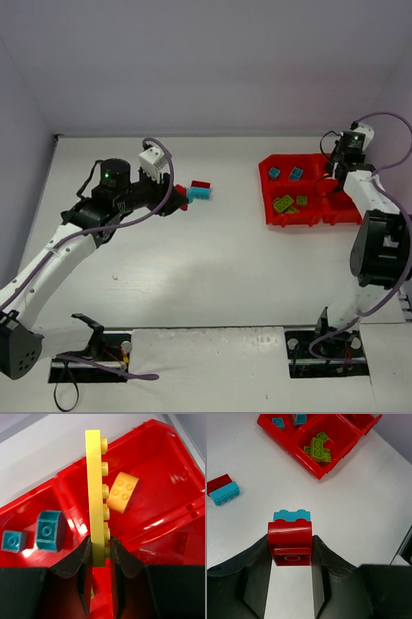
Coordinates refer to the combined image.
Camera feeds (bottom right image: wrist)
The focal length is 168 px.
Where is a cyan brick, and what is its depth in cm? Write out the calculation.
Pixel: (291, 516)
Opposite edges: (273, 515), (310, 515)
Apparent size = 310 - 273 = 37 px
Physical size: about 3.0 cm
Depth = focal length * physical size / apparent size = 168 * 3.0 / 37 = 13.6 cm
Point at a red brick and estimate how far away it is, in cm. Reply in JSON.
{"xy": [289, 538], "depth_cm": 12.1}
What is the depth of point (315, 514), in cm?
44.4
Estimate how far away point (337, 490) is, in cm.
48.7
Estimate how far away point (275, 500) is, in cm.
42.7
